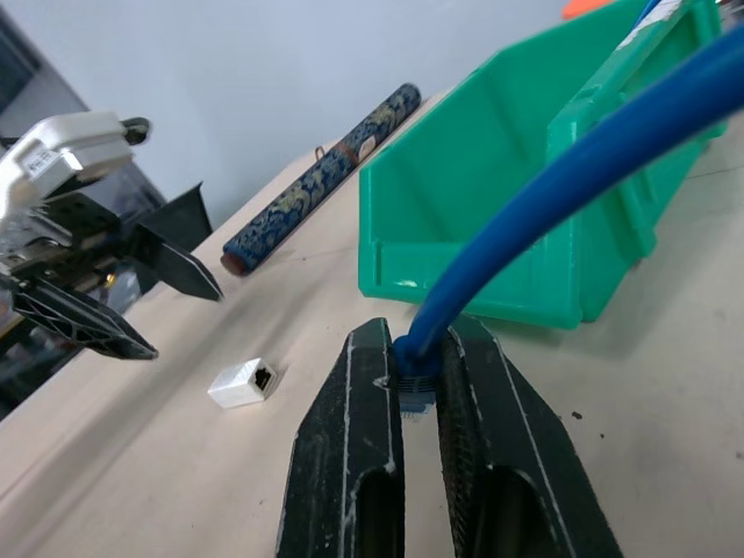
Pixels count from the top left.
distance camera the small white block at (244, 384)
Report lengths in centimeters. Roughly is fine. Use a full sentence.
From where the picture was taken, the small white block at (244, 384) is about 24 cm away.
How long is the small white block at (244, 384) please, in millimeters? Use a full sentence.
The longest measurement of the small white block at (244, 384) is around 38 mm.
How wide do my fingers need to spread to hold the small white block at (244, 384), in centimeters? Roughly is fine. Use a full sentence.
Width-wise, the small white block at (244, 384) comes in at 2 cm.
